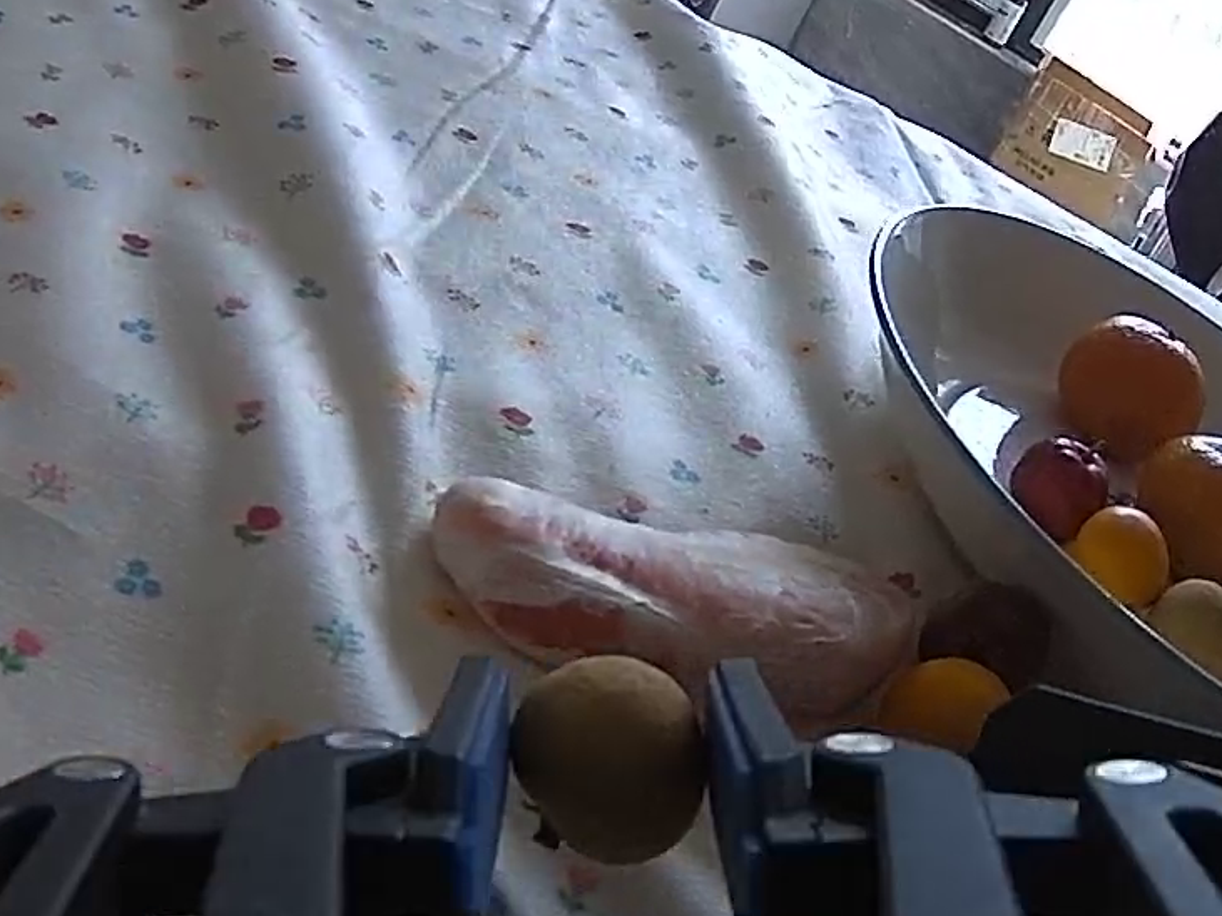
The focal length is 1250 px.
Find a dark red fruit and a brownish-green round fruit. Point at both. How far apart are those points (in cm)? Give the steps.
Dark red fruit: pixel (988, 629), depth: about 22.9 cm
Brownish-green round fruit: pixel (604, 759), depth: about 12.7 cm
Gap across the image: about 7.3 cm
Depth gap = 22.9 - 12.7 = 10.2 cm
Straight-line distance = sqrt(gap across the image^2 + depth gap^2) = sqrt(7.3^2 + 10.2^2) = 12.5 cm
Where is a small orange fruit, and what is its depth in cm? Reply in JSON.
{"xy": [943, 704], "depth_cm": 20.6}
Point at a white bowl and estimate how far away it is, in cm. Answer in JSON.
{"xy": [963, 316], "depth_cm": 33.3}
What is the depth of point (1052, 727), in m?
0.17
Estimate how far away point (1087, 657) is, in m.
0.23
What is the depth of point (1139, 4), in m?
2.62
